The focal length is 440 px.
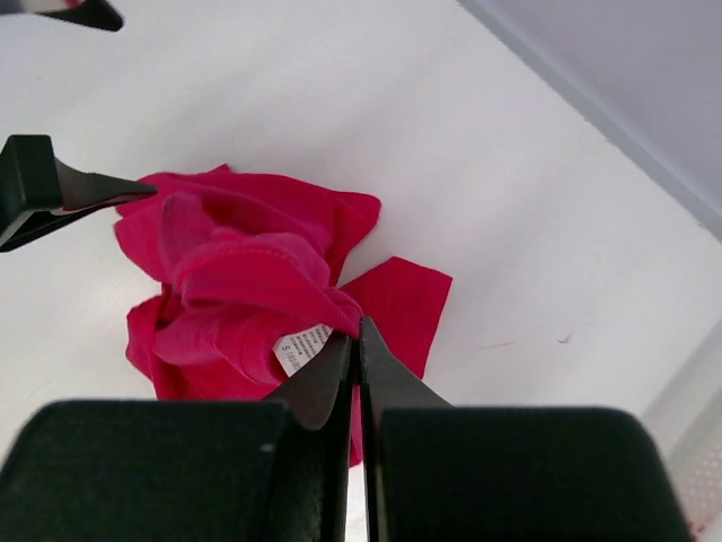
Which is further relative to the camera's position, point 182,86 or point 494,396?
point 182,86

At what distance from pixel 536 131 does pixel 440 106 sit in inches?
4.23

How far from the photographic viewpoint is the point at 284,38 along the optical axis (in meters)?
0.486

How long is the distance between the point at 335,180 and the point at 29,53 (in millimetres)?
357

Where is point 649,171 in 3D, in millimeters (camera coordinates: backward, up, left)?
(-477, 109, -312)

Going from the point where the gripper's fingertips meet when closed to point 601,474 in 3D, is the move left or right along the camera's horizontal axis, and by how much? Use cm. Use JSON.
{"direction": "right", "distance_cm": 1.9}

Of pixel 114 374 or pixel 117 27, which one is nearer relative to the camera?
pixel 117 27

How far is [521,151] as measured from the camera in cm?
47.1

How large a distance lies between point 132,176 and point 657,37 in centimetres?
51.9

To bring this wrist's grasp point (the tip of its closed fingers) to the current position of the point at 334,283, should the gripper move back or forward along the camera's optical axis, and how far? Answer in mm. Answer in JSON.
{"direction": "forward", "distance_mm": 282}

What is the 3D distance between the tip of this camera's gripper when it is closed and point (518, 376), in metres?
0.325

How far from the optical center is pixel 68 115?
0.457m

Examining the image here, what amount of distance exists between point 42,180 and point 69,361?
35.0cm

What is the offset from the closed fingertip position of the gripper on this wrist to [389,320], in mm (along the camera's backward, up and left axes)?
(-275, -29, -29)

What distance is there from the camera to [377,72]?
1.582 ft

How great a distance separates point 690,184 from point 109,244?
61.0 centimetres

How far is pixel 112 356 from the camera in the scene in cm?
41.2

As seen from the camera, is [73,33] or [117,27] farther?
[73,33]

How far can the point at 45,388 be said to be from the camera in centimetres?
40.4

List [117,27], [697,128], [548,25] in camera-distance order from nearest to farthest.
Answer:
[117,27]
[697,128]
[548,25]

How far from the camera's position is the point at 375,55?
0.486 meters

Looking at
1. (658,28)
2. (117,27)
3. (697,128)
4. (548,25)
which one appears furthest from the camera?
(548,25)

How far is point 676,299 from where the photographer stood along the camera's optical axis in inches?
17.56

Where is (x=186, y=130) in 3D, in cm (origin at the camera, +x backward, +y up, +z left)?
(-45.9, 14.6, 18.4)

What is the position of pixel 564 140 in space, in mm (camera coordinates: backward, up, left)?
(-477, 141, -219)

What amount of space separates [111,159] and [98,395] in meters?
0.234

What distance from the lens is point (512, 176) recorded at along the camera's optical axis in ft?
1.526
